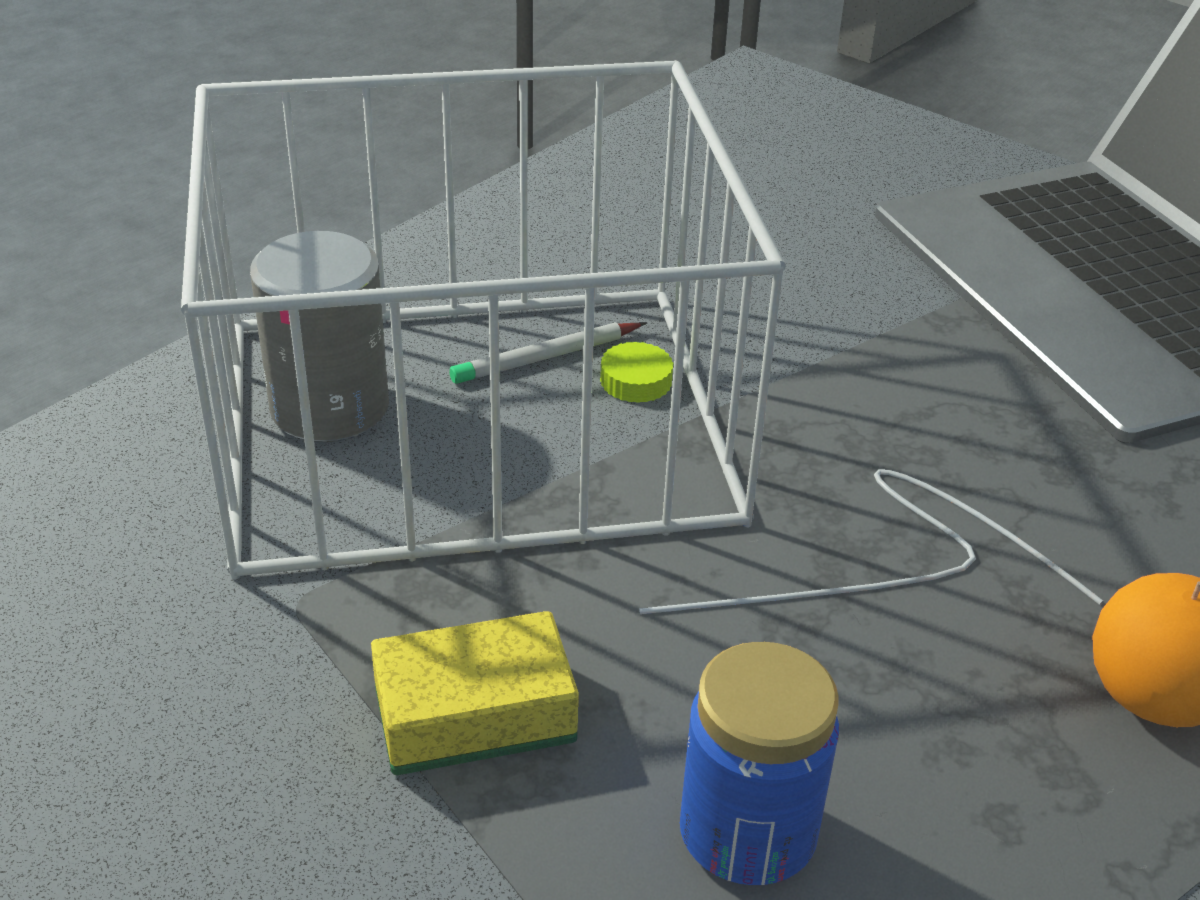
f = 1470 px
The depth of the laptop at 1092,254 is 1079mm.
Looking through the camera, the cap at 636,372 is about 945mm away.
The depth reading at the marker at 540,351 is 969mm.
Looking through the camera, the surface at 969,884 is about 669mm away.
